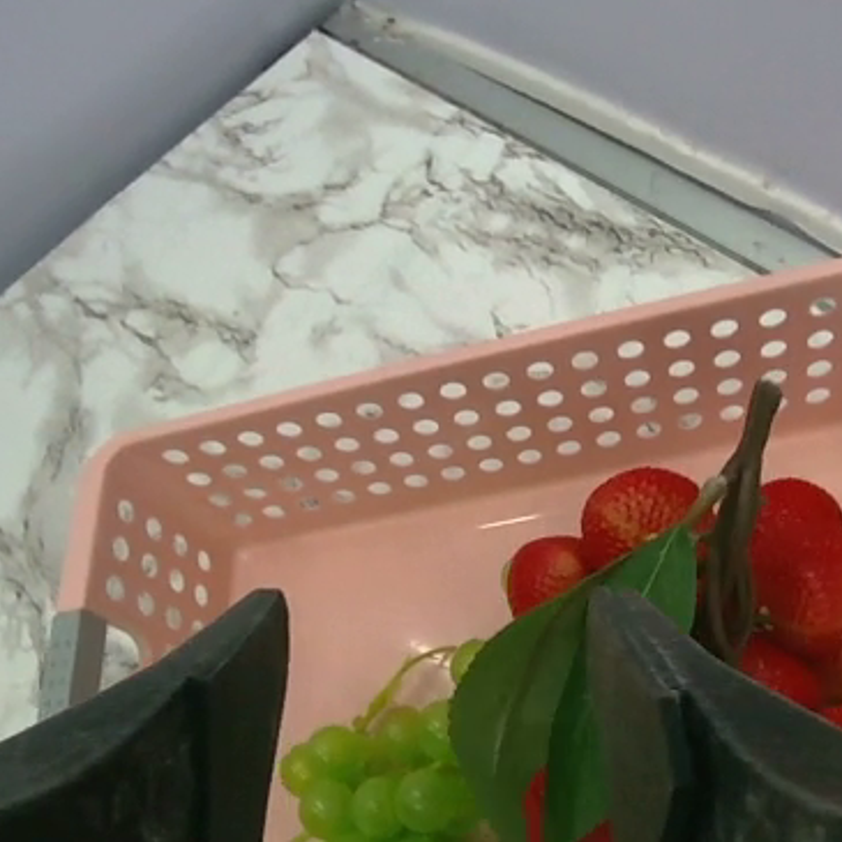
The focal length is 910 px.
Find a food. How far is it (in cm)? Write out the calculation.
Location: (637, 504)
Edges: (583, 537), (683, 476)
Span in pixels = √((683 - 583)² + (537 - 476)²) = 117 px
Physical span ≈ 3.2 cm
Distance = focal length · physical span / span in pixels = 910 · 3.2 / 117 = 24.9 cm
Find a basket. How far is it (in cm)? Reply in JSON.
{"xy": [374, 497], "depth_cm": 35.4}
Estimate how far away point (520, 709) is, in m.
0.21
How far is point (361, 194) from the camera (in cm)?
46.5
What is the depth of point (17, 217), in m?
0.52
